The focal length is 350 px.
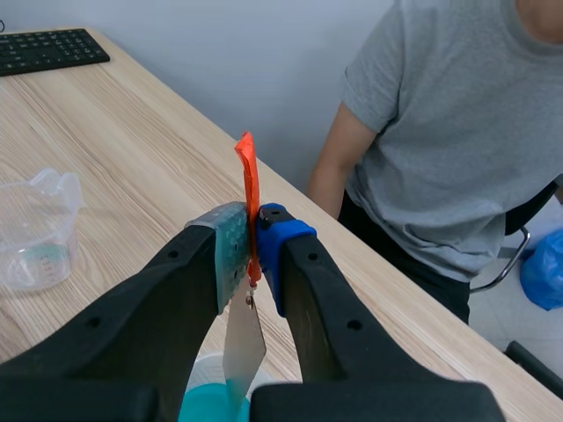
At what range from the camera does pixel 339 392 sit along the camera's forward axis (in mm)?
44

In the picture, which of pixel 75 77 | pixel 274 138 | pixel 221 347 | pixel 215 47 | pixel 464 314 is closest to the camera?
pixel 221 347

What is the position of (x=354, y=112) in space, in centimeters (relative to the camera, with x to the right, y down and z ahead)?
(12.8, -18.6, 65.6)

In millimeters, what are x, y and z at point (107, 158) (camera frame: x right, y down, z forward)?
(-271, -77, 518)

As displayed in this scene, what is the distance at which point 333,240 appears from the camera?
0.52m

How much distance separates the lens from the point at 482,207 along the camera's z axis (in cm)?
65.7

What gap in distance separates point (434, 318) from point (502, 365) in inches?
3.87

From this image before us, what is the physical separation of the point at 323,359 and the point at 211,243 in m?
0.05

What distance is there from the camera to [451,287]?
748 mm

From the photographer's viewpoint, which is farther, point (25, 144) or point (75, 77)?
point (75, 77)

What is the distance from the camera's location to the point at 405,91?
0.61 m

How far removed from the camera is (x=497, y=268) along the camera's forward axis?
1.52 m

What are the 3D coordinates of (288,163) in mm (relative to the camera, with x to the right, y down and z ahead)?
(8, -150, 1117)

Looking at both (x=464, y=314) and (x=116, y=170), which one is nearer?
(x=116, y=170)

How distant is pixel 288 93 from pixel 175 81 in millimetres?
296

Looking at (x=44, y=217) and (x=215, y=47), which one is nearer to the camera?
(x=44, y=217)

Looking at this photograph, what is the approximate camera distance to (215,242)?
10.2 centimetres

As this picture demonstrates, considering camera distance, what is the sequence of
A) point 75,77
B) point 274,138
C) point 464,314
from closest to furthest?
point 75,77 < point 464,314 < point 274,138

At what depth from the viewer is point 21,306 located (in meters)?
0.35

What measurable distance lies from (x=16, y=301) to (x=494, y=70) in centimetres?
71.6

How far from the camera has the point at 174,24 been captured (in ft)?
2.58

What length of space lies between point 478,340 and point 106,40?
0.90 m

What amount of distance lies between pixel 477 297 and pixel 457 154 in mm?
1100
